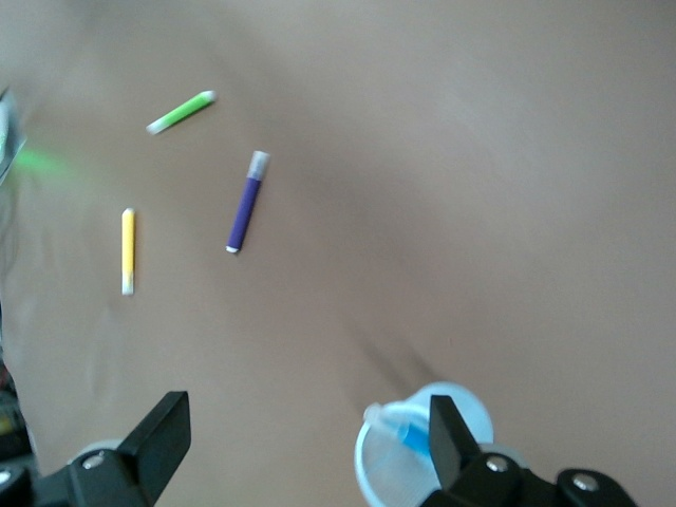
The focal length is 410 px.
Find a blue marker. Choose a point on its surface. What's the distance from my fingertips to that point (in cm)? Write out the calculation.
Where the fingertips would meet: pixel (313, 403), depth ≈ 16.4 cm
Blue marker: pixel (259, 161), depth ≈ 51.1 cm
Ahead = object depth - fingertip depth = 51.1 - 16.4 = 34.7 cm
Right of the fingertips ≈ -9.1 cm
Down from the fingertips ≈ -17.7 cm
Distance = sqrt(ahead^2 + right^2 + down^2) = sqrt(34.7^2 + (-9.1)^2 + (-17.7)^2) = 40.0 cm
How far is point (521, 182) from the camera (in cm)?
35.9
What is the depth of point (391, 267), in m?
0.416
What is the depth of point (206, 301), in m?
0.549
